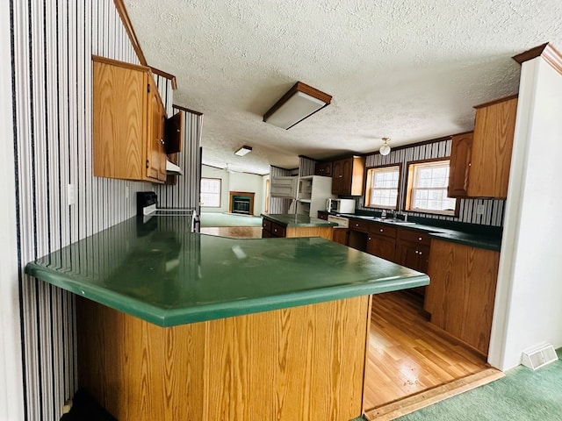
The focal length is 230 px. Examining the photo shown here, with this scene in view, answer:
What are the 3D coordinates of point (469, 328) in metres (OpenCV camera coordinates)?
(1.63, 1.02, 1.98)

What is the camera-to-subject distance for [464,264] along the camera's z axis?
2.04 m

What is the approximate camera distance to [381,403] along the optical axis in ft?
4.53

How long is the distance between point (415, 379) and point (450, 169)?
221 centimetres

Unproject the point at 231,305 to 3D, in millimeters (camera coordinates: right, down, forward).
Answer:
(-131, 251, 601)

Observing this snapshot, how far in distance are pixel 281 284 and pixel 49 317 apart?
927 mm

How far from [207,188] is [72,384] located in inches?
425

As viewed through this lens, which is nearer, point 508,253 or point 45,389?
point 45,389

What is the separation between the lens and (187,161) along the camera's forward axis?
383 centimetres

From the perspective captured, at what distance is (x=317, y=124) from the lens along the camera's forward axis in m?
3.38

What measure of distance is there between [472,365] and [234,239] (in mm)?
2081

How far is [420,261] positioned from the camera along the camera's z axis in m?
2.97

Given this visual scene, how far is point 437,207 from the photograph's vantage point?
3.49 m

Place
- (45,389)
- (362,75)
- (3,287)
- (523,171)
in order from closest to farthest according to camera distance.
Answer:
(3,287) < (45,389) < (523,171) < (362,75)

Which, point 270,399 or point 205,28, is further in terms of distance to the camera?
point 205,28

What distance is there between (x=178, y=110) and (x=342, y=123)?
8.27ft

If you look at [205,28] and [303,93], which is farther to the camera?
[303,93]

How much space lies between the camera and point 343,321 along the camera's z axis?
107cm

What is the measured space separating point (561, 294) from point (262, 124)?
3932 mm

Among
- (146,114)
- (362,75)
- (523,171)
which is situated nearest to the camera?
(146,114)

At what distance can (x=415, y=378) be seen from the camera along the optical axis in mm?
1613

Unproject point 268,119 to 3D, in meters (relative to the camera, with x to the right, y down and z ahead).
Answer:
(-0.18, -1.27, 3.19)

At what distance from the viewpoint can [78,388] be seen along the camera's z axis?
1090 mm
